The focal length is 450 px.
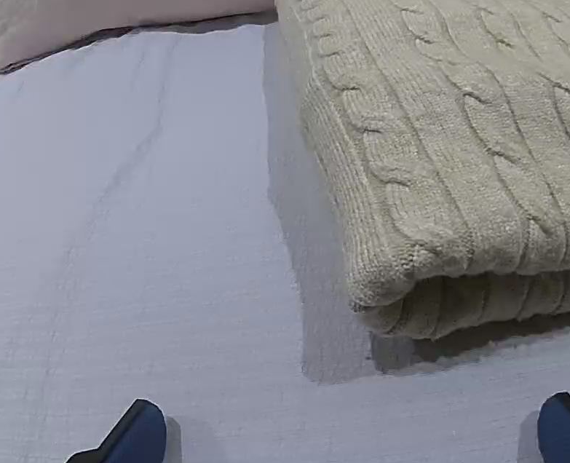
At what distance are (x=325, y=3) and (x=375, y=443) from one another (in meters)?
0.161

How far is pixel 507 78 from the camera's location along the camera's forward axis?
11.2cm

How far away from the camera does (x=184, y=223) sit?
0.164m

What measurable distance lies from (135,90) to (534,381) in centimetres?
23.2

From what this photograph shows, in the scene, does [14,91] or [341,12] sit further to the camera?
[14,91]

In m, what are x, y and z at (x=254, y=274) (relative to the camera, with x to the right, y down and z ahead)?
(-0.010, 0.013, 0.144)

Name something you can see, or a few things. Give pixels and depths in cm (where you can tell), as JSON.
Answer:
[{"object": "lavender sheet", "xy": [63, 253], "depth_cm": 16.2}, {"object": "beige cable-knit sweater", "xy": [558, 144]}]

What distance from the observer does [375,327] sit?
107mm

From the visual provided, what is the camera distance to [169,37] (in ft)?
0.892

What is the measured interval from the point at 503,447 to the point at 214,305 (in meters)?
0.094

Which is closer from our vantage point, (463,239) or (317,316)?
(463,239)

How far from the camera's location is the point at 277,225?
0.512 feet

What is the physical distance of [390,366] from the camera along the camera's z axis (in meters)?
0.117

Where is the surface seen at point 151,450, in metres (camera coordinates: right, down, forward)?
(-0.036, 0.054, 0.101)

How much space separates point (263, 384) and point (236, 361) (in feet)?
0.035

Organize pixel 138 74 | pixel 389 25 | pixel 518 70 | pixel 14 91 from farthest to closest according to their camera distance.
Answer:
pixel 14 91, pixel 138 74, pixel 389 25, pixel 518 70

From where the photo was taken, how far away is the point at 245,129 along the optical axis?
0.196 meters

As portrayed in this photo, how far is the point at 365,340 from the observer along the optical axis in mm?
124
